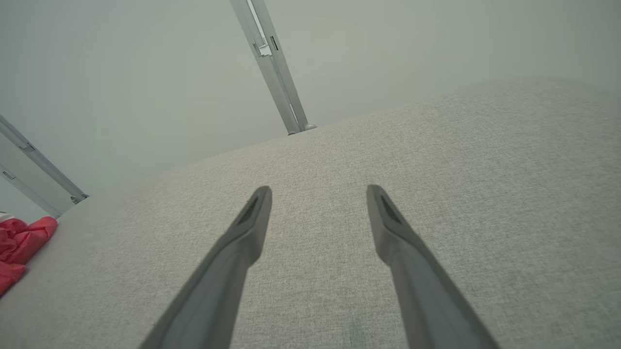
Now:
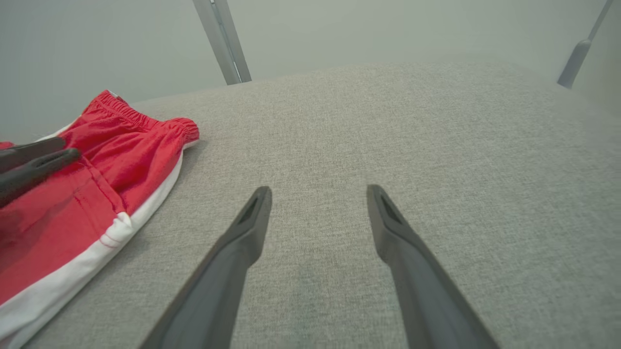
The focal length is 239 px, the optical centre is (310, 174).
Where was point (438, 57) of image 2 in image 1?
[501, 88]
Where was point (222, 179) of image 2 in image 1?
[314, 229]
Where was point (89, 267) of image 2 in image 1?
hidden
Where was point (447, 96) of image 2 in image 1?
[520, 132]
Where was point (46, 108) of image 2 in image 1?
[139, 159]
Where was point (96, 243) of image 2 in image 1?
hidden
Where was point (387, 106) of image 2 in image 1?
[458, 148]
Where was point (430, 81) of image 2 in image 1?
[498, 117]
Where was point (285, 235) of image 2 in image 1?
[384, 284]
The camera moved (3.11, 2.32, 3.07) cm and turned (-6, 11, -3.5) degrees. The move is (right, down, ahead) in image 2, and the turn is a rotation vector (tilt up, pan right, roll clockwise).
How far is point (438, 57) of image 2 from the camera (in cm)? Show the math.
In image 1: (501, 88)
Lens distortion: small
With the camera's turn undone = (501, 88) rotated by (6, -11, 3.5) degrees = (446, 81)
Parallax in y = 81 − 57 = 24 px
Pixels from centre = 81 − 174 = -93 px
Depth = (focal length × move down − pixels from centre × move ahead) ÷ parallax = (239 × 2.32 − (-93) × 3.07) ÷ 24 = (554.48 − (-285.51)) ÷ 24 = 839.99 ÷ 24 = 35.0 cm
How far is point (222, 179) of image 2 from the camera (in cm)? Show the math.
In image 1: (314, 229)
Lens distortion: small
With the camera's turn undone = (314, 229) rotated by (6, -11, 3.5) degrees = (265, 203)
Parallax in x = 265 − 222 = 43 px
Pixels from centre = 265 − 310 = -45 px
Depth = (focal length × move right − pixels from centre × move ahead) ÷ parallax = (239 × 3.11 − (-45) × 3.07) ÷ 43 = (743.29 − (-138.15)) ÷ 43 = 881.44 ÷ 43 = 20.5 cm
